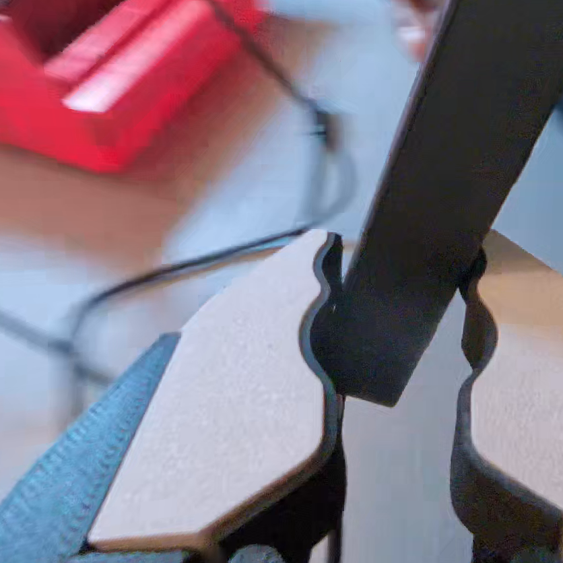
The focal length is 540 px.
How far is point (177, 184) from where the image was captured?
328 mm

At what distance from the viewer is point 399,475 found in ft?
0.714

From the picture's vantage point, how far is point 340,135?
1.089ft

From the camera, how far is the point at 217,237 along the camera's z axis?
30.2 centimetres

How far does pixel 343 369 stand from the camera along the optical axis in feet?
0.393

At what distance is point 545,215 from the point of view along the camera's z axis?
275 millimetres

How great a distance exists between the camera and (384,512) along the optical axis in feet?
0.693

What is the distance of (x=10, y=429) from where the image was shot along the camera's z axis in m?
0.260
